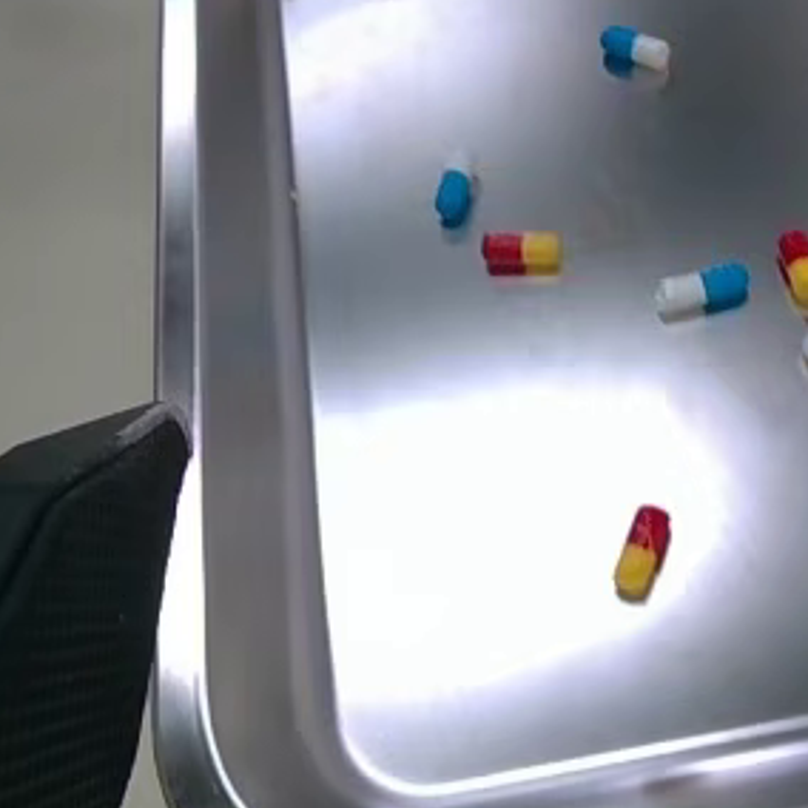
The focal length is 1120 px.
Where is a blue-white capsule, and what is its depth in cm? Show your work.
Position in the image: (715, 288)
Edge pixels: (654, 304), (745, 281)
Apparent size = sqrt((745 - 654)^2 + (304 - 281)^2) = 94 px
Physical size: about 2.1 cm
Depth = focal length * physical size / apparent size = 1120 * 2.1 / 94 = 25.0 cm
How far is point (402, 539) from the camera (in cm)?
23.6
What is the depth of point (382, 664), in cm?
22.2
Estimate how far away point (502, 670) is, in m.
0.218
